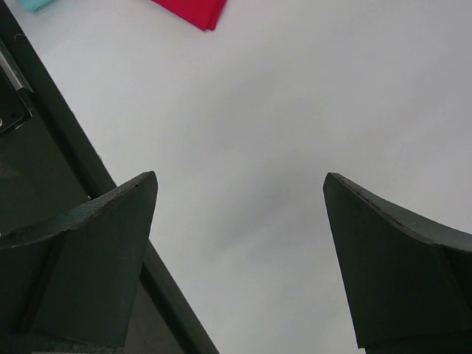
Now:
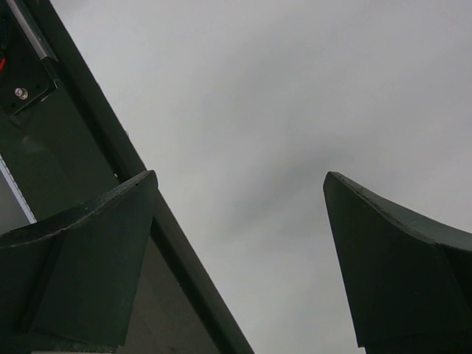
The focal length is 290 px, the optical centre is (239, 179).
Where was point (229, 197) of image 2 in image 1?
[198, 214]
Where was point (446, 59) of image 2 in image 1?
[382, 88]
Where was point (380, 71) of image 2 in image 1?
[328, 99]
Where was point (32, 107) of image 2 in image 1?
[6, 134]
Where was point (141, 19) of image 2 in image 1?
[114, 54]
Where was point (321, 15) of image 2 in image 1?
[275, 51]
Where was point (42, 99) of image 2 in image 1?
[16, 127]
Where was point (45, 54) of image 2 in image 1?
[20, 86]
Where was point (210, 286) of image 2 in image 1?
[181, 300]
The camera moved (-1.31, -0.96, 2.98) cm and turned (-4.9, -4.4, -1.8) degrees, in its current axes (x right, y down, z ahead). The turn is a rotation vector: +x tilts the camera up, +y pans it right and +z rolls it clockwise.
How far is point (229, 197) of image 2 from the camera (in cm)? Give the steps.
In image 1: (198, 214)
Lens distortion: small
Without the rotation = (198, 214) rotated by (4.9, 4.4, 1.8) degrees = (220, 188)
Parallax in x = 220 − 229 = -9 px, too small to triangulate
Estimated depth ≈ 33.7 cm
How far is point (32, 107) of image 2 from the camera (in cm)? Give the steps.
In image 1: (6, 134)
Lens distortion: small
Without the rotation = (6, 134) rotated by (4.9, 4.4, 1.8) degrees = (39, 105)
Parallax in x = 39 − 32 = 7 px, too small to triangulate
Estimated depth ≈ 38.0 cm
